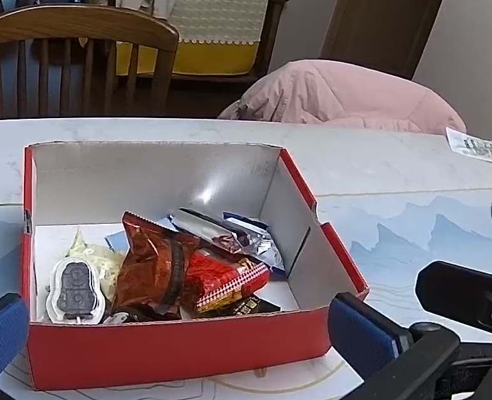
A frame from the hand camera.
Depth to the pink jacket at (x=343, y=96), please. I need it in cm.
I'd say 98.7 centimeters.
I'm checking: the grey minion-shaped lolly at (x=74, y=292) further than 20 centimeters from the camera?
Yep
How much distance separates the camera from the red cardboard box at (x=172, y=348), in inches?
About 13.5 inches from the camera.
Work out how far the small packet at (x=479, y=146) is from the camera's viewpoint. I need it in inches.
Looks like 36.7 inches.
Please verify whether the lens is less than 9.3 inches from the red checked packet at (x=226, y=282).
Nope
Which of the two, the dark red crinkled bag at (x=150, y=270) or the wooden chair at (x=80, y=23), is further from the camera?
The wooden chair, it's more distant.
